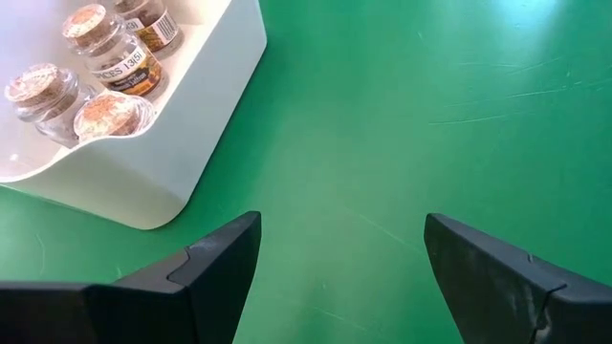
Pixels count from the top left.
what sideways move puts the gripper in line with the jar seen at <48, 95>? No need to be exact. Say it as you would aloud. left: fifteen centimetres
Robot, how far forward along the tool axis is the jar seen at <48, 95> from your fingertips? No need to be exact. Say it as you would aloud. eight centimetres
